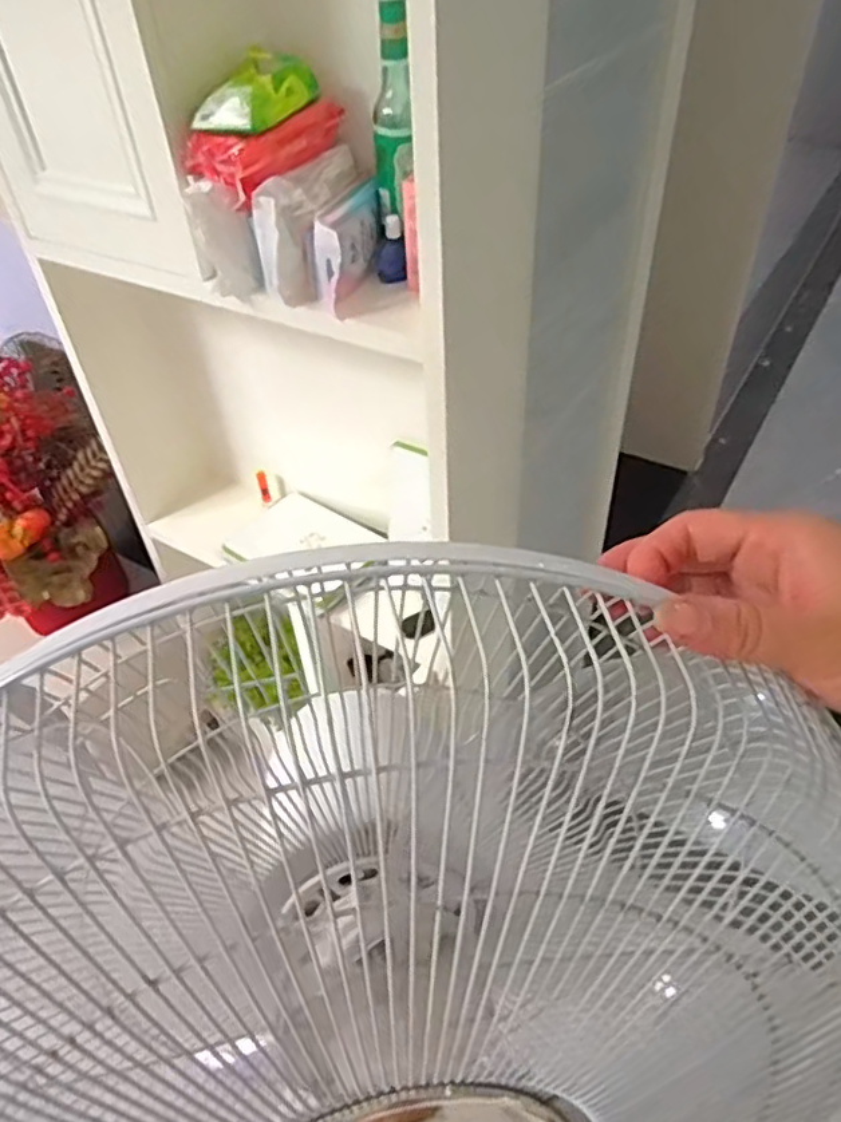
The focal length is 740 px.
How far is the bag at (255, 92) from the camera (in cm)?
65.4
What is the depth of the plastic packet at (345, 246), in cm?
68.6
